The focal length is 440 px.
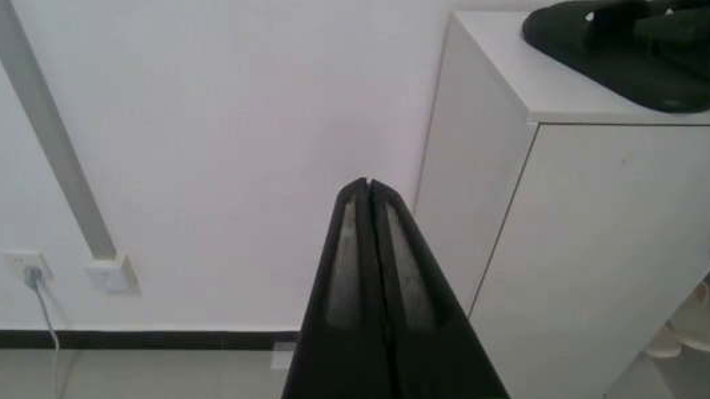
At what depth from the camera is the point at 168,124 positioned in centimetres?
63.3

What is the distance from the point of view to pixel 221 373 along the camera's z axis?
3.121 feet

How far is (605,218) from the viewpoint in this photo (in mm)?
409

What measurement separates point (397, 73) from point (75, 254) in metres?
0.674

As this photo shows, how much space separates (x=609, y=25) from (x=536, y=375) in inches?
17.33

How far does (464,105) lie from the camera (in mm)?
501

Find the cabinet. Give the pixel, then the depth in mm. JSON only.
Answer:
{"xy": [574, 234], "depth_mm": 418}

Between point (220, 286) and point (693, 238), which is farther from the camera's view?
point (220, 286)

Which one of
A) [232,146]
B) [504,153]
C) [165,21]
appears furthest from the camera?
[232,146]

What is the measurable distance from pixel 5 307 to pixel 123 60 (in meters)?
0.682

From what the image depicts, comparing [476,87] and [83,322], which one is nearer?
[476,87]

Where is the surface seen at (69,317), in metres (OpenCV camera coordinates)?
(-0.626, 0.259, 0.914)

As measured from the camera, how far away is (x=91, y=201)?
70.6 centimetres

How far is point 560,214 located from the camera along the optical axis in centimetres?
39.9

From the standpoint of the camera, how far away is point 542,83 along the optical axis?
385 millimetres

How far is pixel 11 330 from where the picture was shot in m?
0.930

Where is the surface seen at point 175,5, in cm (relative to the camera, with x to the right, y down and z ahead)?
(-22.3, -23.9, 53.4)

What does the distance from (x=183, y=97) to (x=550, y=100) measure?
1.560 ft
